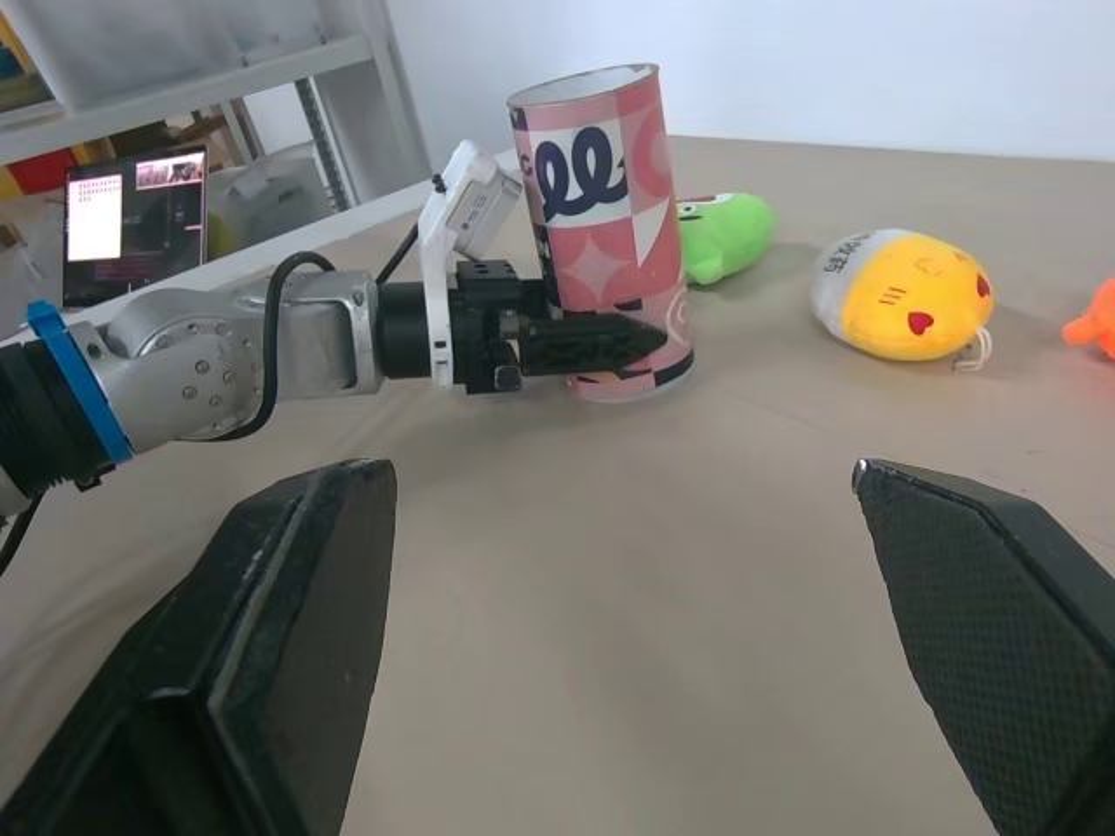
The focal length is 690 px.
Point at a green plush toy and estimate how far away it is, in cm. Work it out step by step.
Position in the image: (729, 232)
Edges: (724, 193), (732, 273)
Apparent size = sqrt((732 - 724)^2 + (273 - 193)^2) = 80 px
Real size: about 5.2 cm
Depth = focal length * real size / apparent size = 690 * 5.2 / 80 = 44.9 cm
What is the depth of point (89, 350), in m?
0.262
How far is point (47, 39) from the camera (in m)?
1.018
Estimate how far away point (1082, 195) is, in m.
0.438
